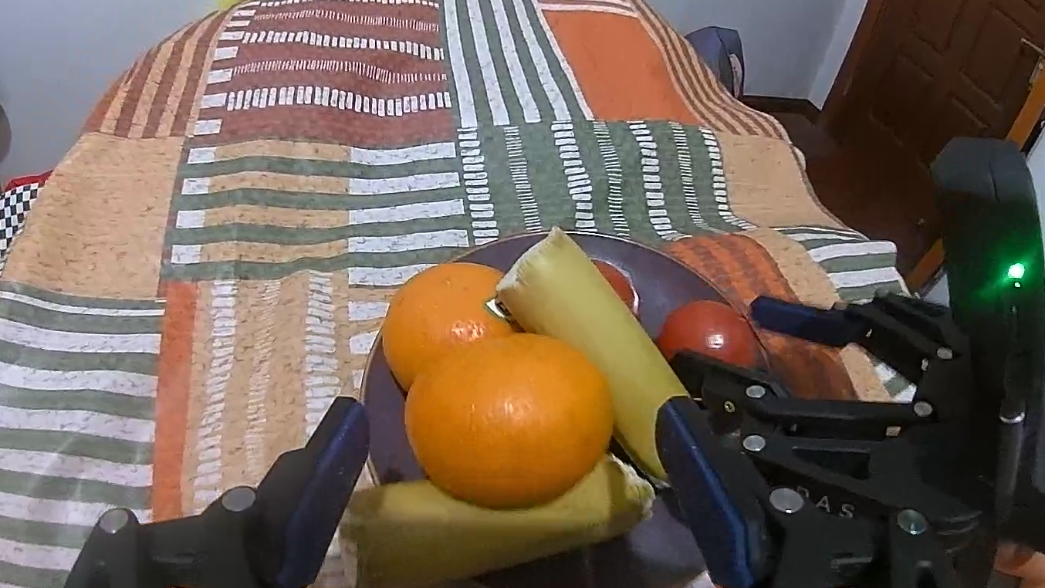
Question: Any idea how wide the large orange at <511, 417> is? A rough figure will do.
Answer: 6 cm.

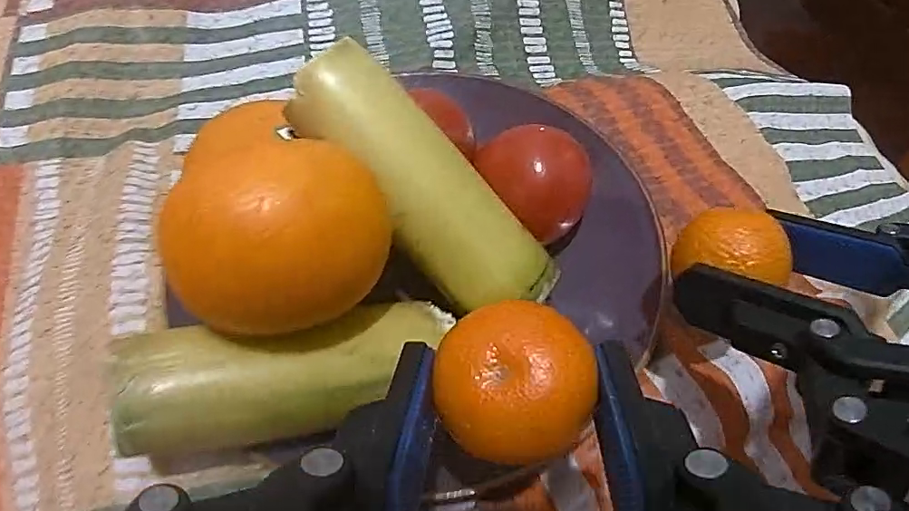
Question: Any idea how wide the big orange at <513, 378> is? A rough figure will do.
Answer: 3 cm.

